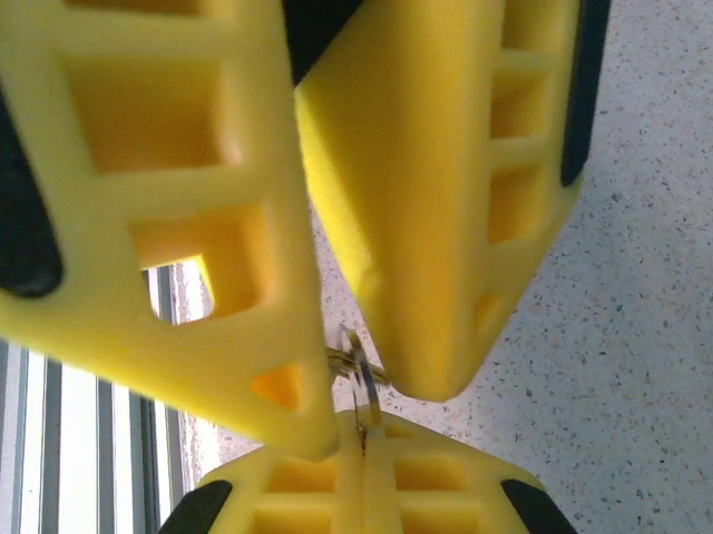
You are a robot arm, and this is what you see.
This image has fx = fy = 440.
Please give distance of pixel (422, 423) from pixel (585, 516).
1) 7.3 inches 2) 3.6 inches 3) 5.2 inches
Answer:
2
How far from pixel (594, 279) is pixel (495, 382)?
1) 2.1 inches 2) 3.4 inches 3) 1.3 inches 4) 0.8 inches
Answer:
2
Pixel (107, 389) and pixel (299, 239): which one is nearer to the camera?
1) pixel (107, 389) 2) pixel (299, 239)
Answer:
2
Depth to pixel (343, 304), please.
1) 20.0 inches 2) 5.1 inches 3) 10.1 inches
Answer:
3
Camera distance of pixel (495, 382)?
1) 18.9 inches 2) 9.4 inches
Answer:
2
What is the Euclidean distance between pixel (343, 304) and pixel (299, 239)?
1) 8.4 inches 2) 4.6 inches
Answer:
1
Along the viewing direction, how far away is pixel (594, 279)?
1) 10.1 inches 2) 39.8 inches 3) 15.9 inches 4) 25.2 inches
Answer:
1
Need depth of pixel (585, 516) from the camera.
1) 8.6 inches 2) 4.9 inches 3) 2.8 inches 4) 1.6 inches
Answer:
1
